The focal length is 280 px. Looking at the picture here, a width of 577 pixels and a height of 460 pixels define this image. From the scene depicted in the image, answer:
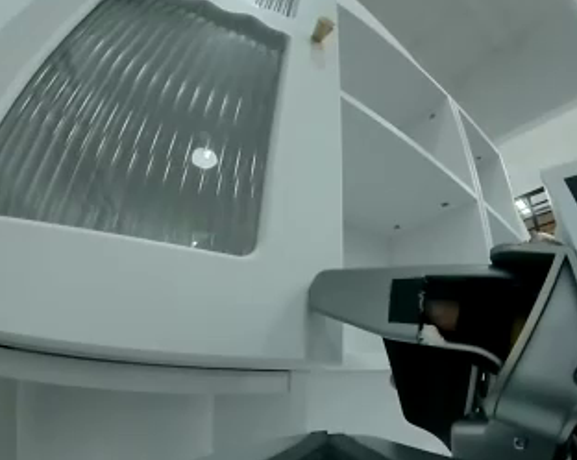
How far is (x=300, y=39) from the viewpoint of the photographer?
0.276m

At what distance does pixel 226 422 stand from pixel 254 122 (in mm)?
316

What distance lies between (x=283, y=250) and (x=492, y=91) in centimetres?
555.4

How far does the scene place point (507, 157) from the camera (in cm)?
395.5

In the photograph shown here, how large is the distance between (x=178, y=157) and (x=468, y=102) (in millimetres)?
5448

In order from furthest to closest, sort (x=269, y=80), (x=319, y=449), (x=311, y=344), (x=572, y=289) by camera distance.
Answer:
(x=269, y=80), (x=311, y=344), (x=319, y=449), (x=572, y=289)

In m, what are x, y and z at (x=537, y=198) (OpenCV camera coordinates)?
(3.879, -0.713, 3.536)

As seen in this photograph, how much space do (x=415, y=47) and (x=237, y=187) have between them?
549.2 cm

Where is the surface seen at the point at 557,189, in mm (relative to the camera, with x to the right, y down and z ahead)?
(88, -19, 71)

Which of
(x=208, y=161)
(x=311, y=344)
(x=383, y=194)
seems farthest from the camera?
(x=383, y=194)

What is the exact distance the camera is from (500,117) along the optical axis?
3917 mm

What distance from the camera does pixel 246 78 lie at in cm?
24.1

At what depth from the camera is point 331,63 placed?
0.279 m

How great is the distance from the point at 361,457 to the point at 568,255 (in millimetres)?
93

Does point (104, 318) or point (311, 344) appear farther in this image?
point (311, 344)

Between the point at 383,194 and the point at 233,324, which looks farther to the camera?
the point at 383,194

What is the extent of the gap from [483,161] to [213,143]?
893 millimetres

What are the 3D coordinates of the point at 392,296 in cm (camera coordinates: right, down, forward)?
(4.5, 2.8, 11.2)

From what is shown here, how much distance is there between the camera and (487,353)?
0.080m

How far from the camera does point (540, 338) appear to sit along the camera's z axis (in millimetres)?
58

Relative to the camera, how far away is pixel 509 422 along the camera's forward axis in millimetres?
56

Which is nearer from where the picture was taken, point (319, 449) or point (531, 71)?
point (319, 449)

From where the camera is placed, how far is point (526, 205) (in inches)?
142.53
